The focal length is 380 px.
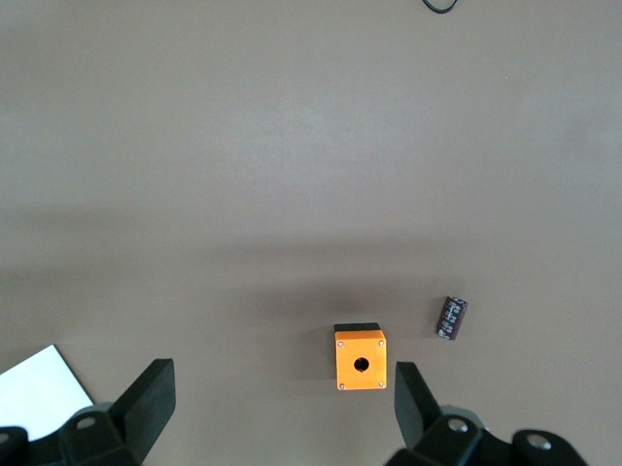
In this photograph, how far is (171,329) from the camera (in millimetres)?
603

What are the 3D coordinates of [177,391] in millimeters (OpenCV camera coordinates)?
(-225, 261, 619)

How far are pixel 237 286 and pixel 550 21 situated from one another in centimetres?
60.4

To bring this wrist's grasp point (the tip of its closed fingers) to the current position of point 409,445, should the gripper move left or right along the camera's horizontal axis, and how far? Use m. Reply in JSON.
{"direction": "right", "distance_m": 0.045}

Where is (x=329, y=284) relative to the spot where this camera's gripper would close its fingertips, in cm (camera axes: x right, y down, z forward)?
(3.7, 1.9, 42.7)

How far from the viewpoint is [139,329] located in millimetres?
603

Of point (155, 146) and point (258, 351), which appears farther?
point (258, 351)

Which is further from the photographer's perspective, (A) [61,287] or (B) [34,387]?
(A) [61,287]

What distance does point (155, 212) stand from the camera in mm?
576

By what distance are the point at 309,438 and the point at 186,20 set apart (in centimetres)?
68.1

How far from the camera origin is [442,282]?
23.22 inches

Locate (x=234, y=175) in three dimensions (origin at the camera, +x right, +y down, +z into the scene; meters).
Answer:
(-0.119, -0.090, 0.568)

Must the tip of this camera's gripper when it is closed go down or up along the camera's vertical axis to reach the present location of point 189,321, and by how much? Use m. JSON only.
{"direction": "down", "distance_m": 0.080}

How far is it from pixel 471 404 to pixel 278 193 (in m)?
0.469

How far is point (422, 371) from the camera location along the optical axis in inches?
24.05

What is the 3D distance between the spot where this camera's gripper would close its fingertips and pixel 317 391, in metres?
0.495

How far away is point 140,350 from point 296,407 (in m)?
0.272

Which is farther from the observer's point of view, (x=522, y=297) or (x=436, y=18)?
(x=522, y=297)

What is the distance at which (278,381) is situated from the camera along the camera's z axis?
2.017ft

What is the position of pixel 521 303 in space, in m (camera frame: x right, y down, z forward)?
(0.331, 0.110, 0.594)

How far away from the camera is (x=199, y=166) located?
1.857 ft

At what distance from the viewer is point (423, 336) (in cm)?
60.2

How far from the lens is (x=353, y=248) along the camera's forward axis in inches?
22.94

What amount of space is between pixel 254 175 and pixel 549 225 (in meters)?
0.461

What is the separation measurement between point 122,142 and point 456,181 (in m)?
0.506
